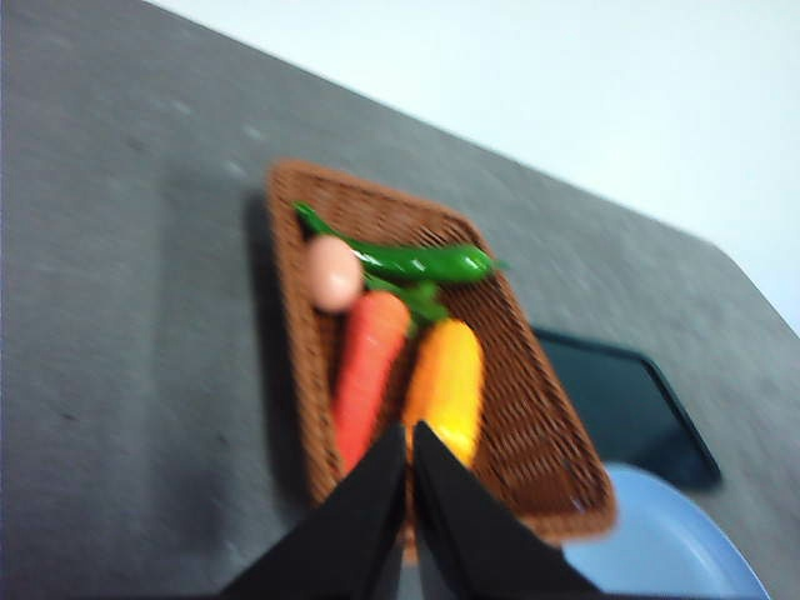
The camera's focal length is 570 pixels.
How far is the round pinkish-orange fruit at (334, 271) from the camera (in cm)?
40.3
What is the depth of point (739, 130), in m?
0.920
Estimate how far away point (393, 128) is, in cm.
73.3
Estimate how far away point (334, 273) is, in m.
0.387
